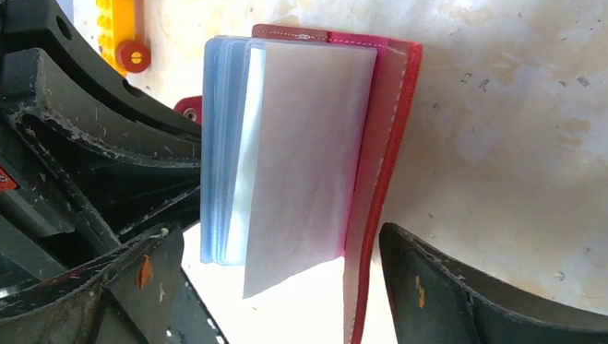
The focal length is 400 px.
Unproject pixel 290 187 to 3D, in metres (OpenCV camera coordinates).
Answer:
(-0.006, 0.006, 0.157)

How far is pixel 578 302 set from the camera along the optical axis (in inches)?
5.00

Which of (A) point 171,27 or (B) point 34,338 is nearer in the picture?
(B) point 34,338

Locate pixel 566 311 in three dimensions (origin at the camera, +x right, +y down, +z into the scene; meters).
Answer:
(0.048, 0.025, 0.073)

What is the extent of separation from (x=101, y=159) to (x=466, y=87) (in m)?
0.128

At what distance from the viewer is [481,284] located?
3.52 inches

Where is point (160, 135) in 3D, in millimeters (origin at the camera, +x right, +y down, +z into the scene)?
(-54, -14, 149)

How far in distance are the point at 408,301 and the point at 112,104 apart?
11.8cm

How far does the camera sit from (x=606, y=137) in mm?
115

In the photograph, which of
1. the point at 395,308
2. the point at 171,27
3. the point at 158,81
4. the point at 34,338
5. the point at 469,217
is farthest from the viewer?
the point at 158,81

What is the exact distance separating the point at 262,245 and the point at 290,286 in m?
0.089

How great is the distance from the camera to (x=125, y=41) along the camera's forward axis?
0.337 m

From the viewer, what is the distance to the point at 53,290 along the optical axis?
0.082 m

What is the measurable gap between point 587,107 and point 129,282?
0.447ft

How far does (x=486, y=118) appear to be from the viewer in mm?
140

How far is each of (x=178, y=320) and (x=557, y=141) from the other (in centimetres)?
36.3

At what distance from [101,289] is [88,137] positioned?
49 mm

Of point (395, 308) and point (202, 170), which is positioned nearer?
point (395, 308)

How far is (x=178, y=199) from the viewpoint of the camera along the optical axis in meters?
0.167

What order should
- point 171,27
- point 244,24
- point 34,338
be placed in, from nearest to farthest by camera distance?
point 34,338 → point 244,24 → point 171,27

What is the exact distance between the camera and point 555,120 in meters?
0.124

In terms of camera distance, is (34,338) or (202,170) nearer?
(34,338)

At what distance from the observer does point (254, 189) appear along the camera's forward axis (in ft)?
0.498
